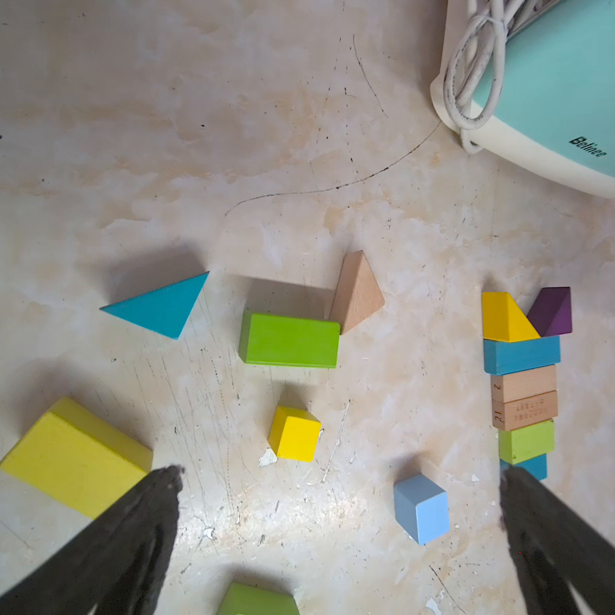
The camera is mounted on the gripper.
Query: Smaller in real life: the yellow cube near (x=293, y=436) or the light blue cube near (x=419, y=496)?
Result: yellow cube
Query: From the viewpoint of the camera, is the yellow cube near (x=293, y=436) to the right or left of the light blue cube near (x=419, y=496)?
Result: left
Query: Ignoring left and right, is the yellow cube near (x=293, y=436) up or down from the green bar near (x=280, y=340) in the picture?
Result: down
Query: Is the green bar wider than 2in across? Yes or no?
Result: No
Query: The light blue cube near (x=419, y=496) won't move. To reach it, does the green bar go up or down in the image?
Result: down
Query: What horizontal direction, left or right, takes the green bar to the light blue cube near (x=419, y=496) in this picture?
Result: right
